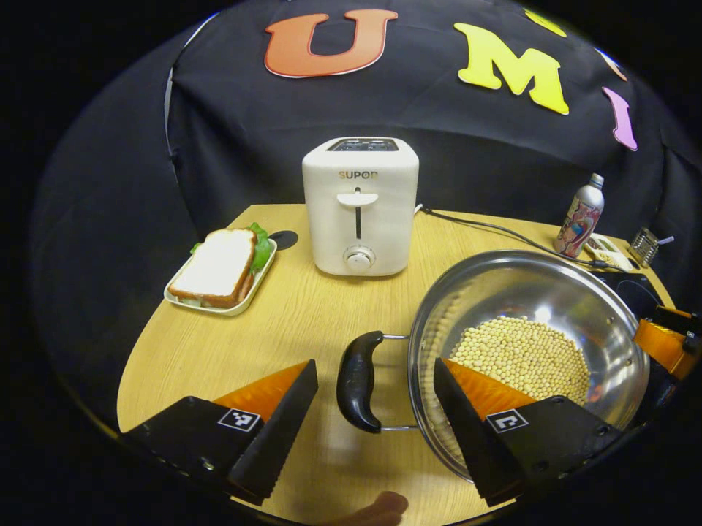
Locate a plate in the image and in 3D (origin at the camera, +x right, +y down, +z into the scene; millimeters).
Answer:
(228, 311), at (-131, 56, 218)

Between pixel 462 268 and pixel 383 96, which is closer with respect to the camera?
pixel 462 268

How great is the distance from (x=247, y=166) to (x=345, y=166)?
39.6 cm

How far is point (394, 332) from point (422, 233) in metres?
0.212

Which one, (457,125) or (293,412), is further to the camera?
(457,125)

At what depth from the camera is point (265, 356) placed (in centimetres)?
19.4

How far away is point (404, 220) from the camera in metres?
0.225

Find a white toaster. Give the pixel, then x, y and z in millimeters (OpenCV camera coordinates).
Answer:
[361, 205], at (8, -57, 198)

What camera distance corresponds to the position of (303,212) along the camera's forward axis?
1.371 feet

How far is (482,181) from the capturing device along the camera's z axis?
461 mm

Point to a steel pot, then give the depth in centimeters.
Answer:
(545,292), 19.1 centimeters

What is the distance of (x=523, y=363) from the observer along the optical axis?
0.159 metres

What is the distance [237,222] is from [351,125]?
319mm

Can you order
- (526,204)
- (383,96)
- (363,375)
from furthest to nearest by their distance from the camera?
(526,204) > (383,96) > (363,375)

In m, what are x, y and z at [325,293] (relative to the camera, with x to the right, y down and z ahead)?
(-0.030, 0.038, 0.259)

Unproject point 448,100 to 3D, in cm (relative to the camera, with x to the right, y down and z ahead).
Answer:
(19.3, -40.7, 35.7)

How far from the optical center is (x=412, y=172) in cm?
19.5

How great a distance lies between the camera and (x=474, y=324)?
202mm

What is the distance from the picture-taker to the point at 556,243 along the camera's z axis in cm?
31.3

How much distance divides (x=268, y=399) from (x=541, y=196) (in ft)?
2.387
